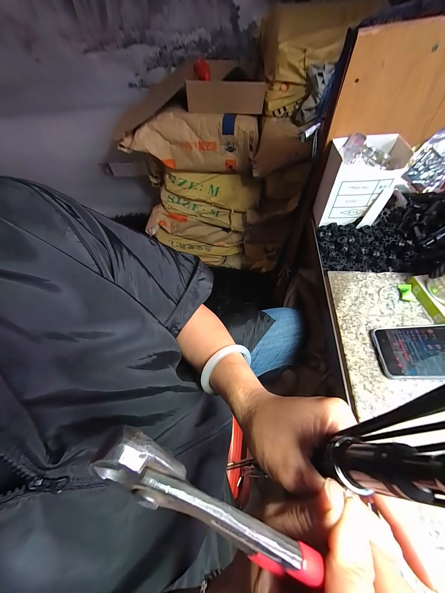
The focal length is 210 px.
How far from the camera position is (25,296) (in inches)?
5.56

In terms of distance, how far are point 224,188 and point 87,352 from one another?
98.6 centimetres

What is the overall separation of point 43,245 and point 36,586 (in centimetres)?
21.4

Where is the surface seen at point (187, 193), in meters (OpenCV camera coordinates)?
(-0.166, -0.493, 1.004)

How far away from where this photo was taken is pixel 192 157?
83.5 cm

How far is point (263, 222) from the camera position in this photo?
1.00 m

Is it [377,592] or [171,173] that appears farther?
[171,173]

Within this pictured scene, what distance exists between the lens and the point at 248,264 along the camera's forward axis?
4.401ft

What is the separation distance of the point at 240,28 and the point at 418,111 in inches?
42.20

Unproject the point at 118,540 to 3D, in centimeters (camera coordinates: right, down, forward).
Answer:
(-8.7, 20.5, 17.7)

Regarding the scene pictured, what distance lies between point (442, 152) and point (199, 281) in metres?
0.54

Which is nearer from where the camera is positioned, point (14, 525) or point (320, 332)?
point (14, 525)

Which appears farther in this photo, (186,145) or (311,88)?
(186,145)

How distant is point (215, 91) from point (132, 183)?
1.07 m

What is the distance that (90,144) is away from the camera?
1408mm

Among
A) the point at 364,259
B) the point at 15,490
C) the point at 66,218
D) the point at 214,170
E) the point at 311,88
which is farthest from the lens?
the point at 214,170

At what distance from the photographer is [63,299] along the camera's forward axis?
15.7cm

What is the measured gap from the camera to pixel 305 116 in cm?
72.3

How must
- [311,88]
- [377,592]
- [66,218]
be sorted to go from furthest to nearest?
[311,88]
[66,218]
[377,592]

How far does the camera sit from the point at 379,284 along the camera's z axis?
1.257 feet

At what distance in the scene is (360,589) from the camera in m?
0.08

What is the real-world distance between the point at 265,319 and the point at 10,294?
1.387 feet

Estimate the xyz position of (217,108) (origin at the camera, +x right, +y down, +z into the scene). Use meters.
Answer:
(-0.018, -0.717, 0.805)
